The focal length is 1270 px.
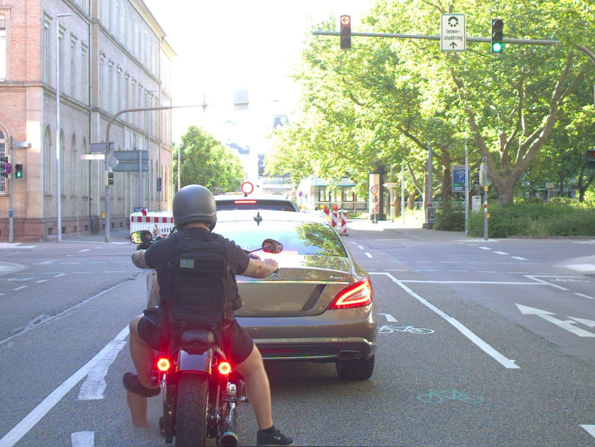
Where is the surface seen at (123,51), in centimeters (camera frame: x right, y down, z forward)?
(-903, -881, 6601)

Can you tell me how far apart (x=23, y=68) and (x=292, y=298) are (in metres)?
40.4

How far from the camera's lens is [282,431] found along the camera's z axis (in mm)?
7693

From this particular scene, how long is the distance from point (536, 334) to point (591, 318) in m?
2.48

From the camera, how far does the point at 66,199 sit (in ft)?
169

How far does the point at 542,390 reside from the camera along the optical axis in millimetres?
10449

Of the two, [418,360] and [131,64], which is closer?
[418,360]

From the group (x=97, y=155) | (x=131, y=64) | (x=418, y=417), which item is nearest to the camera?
(x=418, y=417)

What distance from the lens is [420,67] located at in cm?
5986

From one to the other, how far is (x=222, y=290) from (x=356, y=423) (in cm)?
218

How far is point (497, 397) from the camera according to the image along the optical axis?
1013 cm

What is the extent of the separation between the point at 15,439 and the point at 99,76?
53.0m

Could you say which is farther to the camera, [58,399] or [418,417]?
[58,399]

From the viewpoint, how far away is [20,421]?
9.04 metres

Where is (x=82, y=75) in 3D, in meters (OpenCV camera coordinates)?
(-9.35, -6.39, 55.31)

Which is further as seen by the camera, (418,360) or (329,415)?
(418,360)

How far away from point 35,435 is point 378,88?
209ft

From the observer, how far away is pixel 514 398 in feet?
32.8

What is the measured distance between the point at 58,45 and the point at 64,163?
4.67 m

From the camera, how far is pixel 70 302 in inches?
784

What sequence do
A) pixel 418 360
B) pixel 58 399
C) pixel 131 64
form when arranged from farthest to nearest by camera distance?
pixel 131 64 > pixel 418 360 > pixel 58 399

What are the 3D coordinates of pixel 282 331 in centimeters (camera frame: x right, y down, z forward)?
(-12, 80, 957)

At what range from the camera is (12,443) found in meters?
8.18
